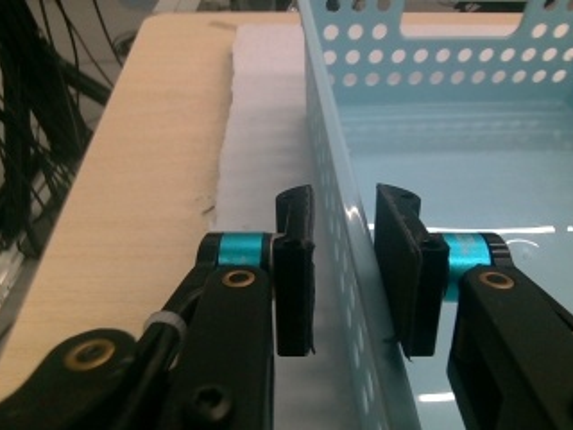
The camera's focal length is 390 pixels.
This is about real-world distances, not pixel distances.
| direct distance point (x=452, y=181)–point (x=289, y=81) | 14.5 cm. |
| direct distance point (x=418, y=352)–point (x=350, y=31) | 21.5 cm. |
| direct distance point (x=244, y=119)–point (x=563, y=380) | 24.6 cm. |
| point (x=563, y=380) observed depth | 4.8 cm. |
| measured depth of point (x=289, y=81) | 29.9 cm. |
| camera-to-point (x=350, y=31) distance | 23.9 cm. |
| point (x=244, y=119) vs point (x=418, y=352) closest | Point (x=418, y=352). |
